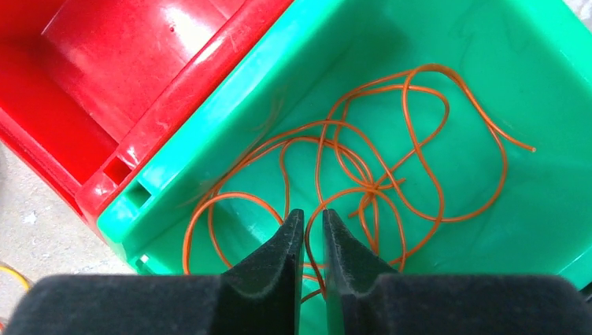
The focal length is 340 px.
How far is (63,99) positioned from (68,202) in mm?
63

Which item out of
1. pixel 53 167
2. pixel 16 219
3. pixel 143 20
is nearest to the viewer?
pixel 53 167

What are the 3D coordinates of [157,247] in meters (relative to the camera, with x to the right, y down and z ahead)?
(-0.058, 0.034, 0.145)

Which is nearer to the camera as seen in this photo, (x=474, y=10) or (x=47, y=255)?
(x=474, y=10)

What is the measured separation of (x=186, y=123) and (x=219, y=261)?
0.085m

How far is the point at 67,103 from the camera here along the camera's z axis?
0.598 feet

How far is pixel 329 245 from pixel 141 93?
13.6 centimetres

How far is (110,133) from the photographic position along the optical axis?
189 millimetres

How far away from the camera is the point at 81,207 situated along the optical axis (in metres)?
0.112

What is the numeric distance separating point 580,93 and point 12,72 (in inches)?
8.92

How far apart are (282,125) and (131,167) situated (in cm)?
7.9

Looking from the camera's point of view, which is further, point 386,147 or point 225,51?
point 386,147

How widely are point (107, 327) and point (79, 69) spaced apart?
194 mm

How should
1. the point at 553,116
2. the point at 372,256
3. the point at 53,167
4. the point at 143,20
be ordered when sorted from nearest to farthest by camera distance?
the point at 372,256, the point at 553,116, the point at 53,167, the point at 143,20

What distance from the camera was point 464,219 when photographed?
0.548 ft

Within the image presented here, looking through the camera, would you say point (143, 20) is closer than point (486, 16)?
No

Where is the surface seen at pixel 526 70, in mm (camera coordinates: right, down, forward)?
(73, -31, 105)

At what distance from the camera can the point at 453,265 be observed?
0.169 m

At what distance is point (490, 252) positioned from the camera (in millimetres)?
158

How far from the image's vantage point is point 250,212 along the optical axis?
0.181 meters

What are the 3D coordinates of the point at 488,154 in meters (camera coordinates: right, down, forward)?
(0.095, -0.006, 0.162)

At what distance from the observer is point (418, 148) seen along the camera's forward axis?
166 millimetres

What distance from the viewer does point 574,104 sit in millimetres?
98
